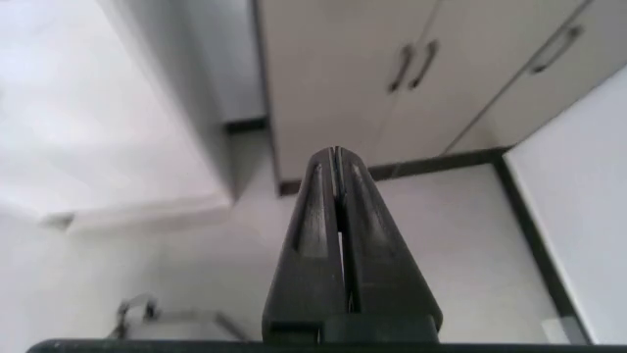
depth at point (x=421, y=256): 119 centimeters.
